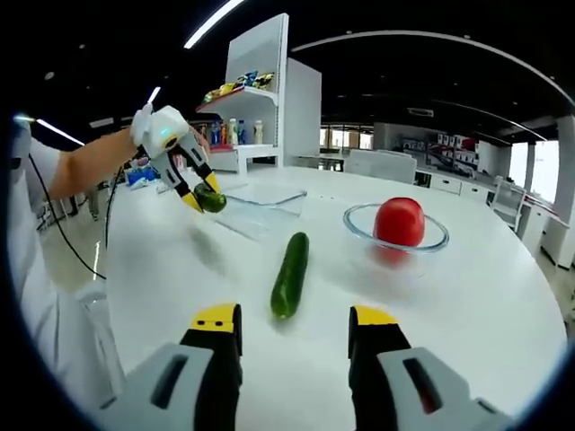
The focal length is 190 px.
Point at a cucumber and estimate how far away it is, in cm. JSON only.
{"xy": [286, 294], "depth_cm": 17.7}
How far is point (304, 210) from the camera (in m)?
0.48
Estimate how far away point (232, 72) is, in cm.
127.3
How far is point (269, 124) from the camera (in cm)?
120.3
